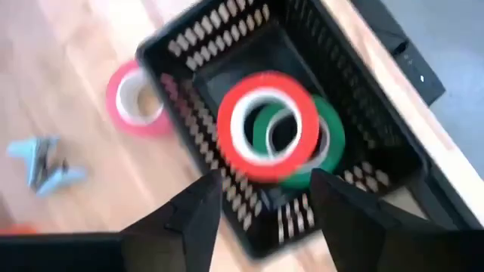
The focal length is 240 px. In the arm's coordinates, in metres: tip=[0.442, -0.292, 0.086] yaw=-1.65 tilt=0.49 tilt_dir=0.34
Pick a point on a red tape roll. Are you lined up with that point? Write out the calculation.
Red tape roll: pixel (266, 87)
Spot straight below the gripper: (276, 172)
Error right in the picture: about -0.005 m
Error up in the picture: about 0.051 m
Picture right, in the arm's axes = (cos(yaw), sin(yaw)) = (cos(-1.65), sin(-1.65)) = (-0.079, -0.997)
Picture up, in the arm's axes = (-sin(yaw), cos(yaw)) = (0.997, -0.079)
Move = error right * picture right + error up * picture up = -0.005 * (-0.079, -0.997) + 0.051 * (0.997, -0.079) = (0.051, 0.001) m
New position = tip + move = (0.442, -0.292) + (0.051, 0.001) = (0.493, -0.291) m
Length of the move = sqrt(0.051^2 + 0.001^2) = 0.051 m
Lined up (within 0.02 m)? 0.051 >= 0.02, so no
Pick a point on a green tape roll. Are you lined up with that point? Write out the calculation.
Green tape roll: pixel (298, 180)
Spot straight below the gripper: (276, 172)
Error right in the picture: about 0.013 m
Error up in the picture: about -0.007 m
Picture right, in the arm's axes = (cos(yaw), sin(yaw)) = (cos(-1.65), sin(-1.65)) = (-0.079, -0.997)
Picture up, in the arm's axes = (-sin(yaw), cos(yaw)) = (0.997, -0.079)
Move = error right * picture right + error up * picture up = 0.013 * (-0.079, -0.997) + (-0.007) * (0.997, -0.079) = (-0.008, -0.012) m
New position = tip + move = (0.442, -0.292) + (-0.008, -0.012) = (0.434, -0.304) m
Length of the move = sqrt((-0.008)^2 + (-0.012)^2) = 0.014 m
Lined up (within 0.02 m)? 0.014 < 0.02, so yes
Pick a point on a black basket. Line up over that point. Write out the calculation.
Black basket: pixel (234, 38)
Spot straight below the gripper: (276, 172)
Error right in the picture: about -0.034 m
Error up in the picture: about 0.101 m
Picture right, in the arm's axes = (cos(yaw), sin(yaw)) = (cos(-1.65), sin(-1.65)) = (-0.079, -0.997)
Picture up, in the arm's axes = (-sin(yaw), cos(yaw)) = (0.997, -0.079)
Move = error right * picture right + error up * picture up = -0.034 * (-0.079, -0.997) + 0.101 * (0.997, -0.079) = (0.103, 0.026) m
New position = tip + move = (0.442, -0.292) + (0.103, 0.026) = (0.545, -0.266) m
Length of the move = sqrt(0.103^2 + 0.026^2) = 0.106 m
Lined up before moving (within 0.02 m)? 0.106 >= 0.02, so no
